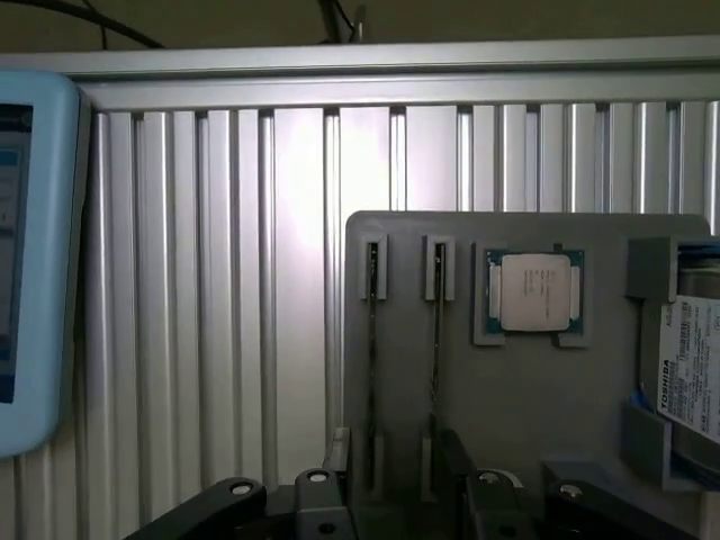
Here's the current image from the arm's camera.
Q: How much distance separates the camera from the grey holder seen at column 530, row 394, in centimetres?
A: 25.6 cm
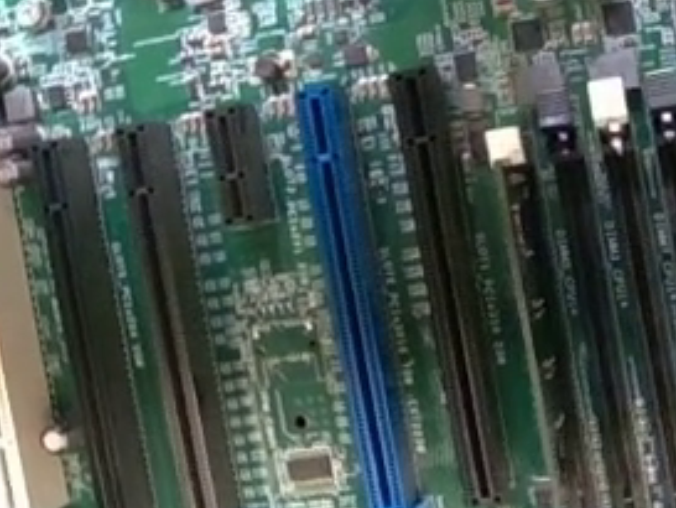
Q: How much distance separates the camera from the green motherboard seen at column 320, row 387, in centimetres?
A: 21.8 cm
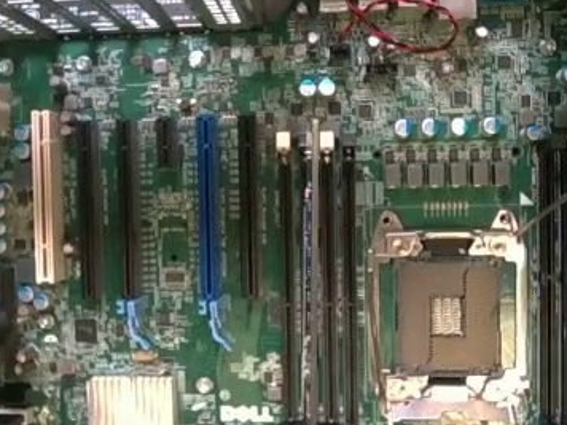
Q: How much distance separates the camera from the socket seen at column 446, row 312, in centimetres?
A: 31.1 cm
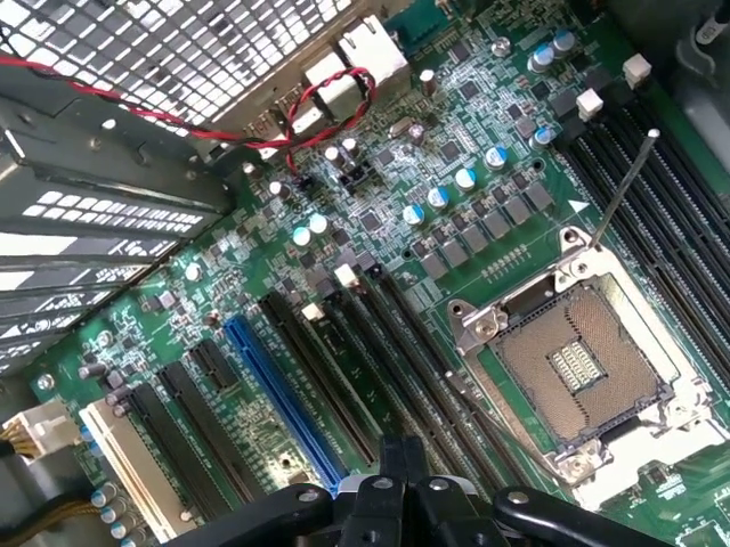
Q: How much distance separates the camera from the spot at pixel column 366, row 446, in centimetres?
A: 19.7 cm
